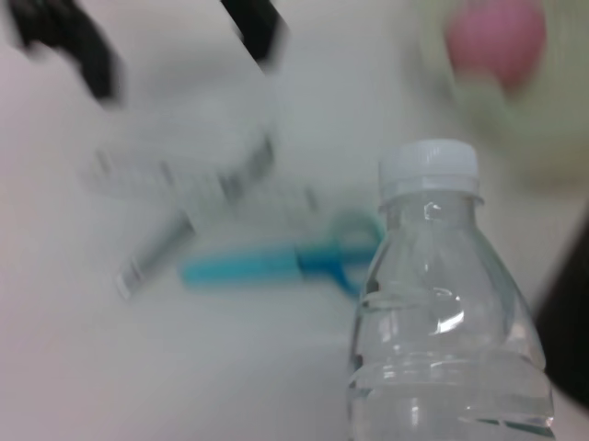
how far away is the spot at pixel (338, 208) from the camera in this shot
Answer: 352 millimetres
Of the spot at pixel (481, 94) and the spot at pixel (329, 378), which sits deeper in the scene?
Answer: The spot at pixel (481, 94)
How far are the spot at pixel (329, 378) and the spot at pixel (317, 31) from each other?
Answer: 293 millimetres
Tell me how far into the scene the spot at pixel (74, 388) sits, measured from the camera.
Answer: 286 millimetres
The spot at pixel (5, 275): less than 190 millimetres from camera? Answer yes or no.
Answer: No
